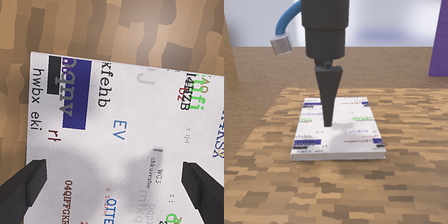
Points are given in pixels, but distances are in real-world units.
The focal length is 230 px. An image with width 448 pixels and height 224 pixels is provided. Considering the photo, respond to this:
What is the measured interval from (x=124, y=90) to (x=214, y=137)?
7.6 cm

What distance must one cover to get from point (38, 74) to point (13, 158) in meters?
0.07

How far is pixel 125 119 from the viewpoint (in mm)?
163

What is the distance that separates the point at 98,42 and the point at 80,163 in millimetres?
89

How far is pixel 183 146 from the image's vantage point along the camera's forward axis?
16.8cm

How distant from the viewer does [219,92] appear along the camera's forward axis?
159 mm

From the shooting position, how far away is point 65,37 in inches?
6.46

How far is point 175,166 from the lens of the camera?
0.17 m

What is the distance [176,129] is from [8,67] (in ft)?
0.43

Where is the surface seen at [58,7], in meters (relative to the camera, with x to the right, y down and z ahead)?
(-0.037, -0.073, 0.160)

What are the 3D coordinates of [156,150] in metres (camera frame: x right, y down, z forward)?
(0.033, 0.029, 0.168)

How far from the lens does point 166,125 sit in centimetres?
16.4

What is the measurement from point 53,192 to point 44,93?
0.07 meters

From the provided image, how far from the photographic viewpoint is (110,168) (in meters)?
0.17

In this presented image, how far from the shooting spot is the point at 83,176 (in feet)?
0.56

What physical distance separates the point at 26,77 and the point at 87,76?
49 millimetres

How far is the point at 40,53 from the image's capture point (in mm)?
153

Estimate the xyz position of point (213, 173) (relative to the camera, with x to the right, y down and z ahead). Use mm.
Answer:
(78, 48, 173)
